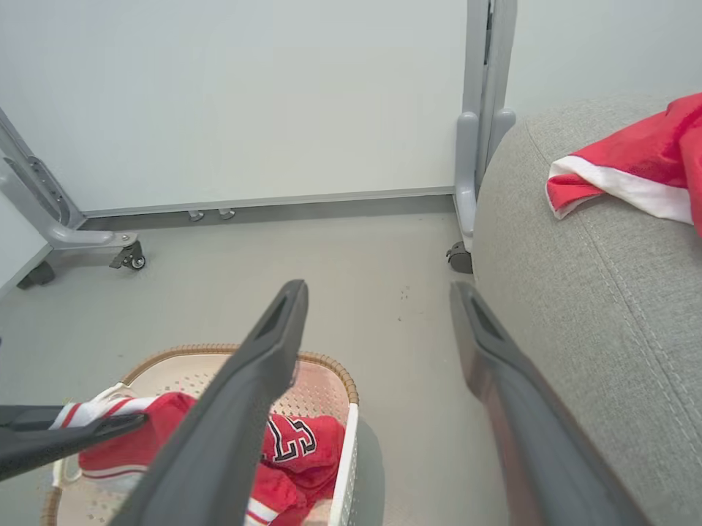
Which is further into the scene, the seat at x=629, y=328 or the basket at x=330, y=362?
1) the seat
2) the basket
2
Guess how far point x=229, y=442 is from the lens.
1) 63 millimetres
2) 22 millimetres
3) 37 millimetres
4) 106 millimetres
1
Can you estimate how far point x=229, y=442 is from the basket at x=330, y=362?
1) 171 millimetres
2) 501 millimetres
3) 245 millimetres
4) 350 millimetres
4
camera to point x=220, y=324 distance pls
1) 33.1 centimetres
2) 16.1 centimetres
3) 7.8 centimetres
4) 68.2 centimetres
4
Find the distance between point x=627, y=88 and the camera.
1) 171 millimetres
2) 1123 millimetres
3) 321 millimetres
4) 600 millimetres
4
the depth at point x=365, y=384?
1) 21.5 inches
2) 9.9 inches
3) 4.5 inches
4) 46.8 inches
1
